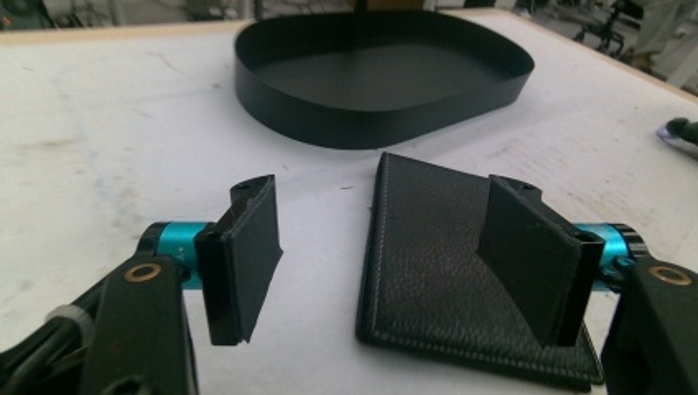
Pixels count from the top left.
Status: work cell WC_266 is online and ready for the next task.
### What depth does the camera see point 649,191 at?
roughly 0.266m

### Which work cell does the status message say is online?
WC_266

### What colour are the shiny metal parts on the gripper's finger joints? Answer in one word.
Turquoise

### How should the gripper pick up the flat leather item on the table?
Grip it gently by its edges.

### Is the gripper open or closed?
The gripper is open, with a gap between its fingers.

